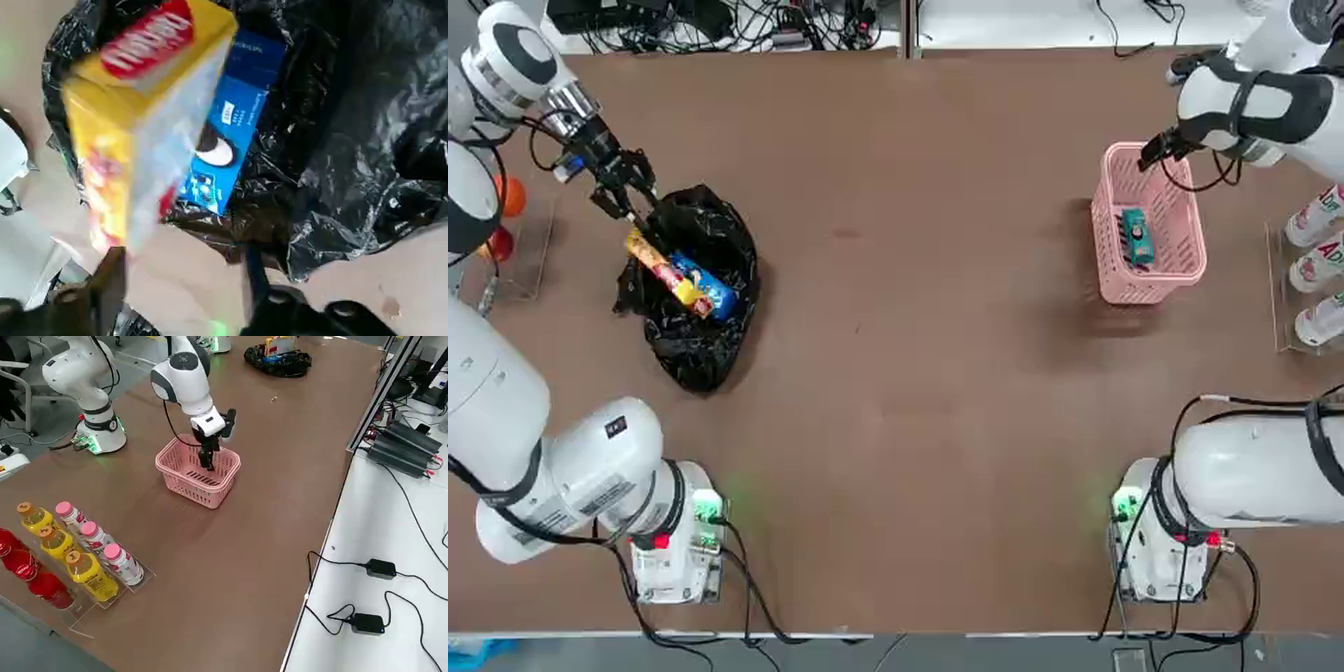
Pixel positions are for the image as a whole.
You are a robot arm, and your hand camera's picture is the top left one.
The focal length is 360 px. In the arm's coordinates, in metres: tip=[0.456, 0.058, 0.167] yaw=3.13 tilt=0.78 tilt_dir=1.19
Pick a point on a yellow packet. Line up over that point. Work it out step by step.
Yellow packet: pixel (139, 106)
Going straight down, the gripper lands at: (254, 97)
Gap right in the picture: about -0.028 m
Gap up in the picture: about 0.060 m, ignoring height (the point only appears below the landing spot because of the viewpoint)
Picture right, in the arm's axes = (cos(yaw), sin(yaw)) = (cos(3.13), sin(3.13)) = (-1.000, 0.012)
Picture up, in the arm's axes = (-sin(yaw), cos(yaw)) = (-0.012, -1.000)
Move = gap right * picture right + gap up * picture up = -0.028 * (-1.000, 0.012) + 0.060 * (-0.012, -1.000) = (0.027, -0.060) m
New position = tip + move = (0.456, 0.058) + (0.027, -0.060) = (0.483, -0.002) m
Length of the move = sqrt(0.027^2 + (-0.060)^2) = 0.066 m
Lined up before the move (within 0.02 m)? 0.066 >= 0.02, so no
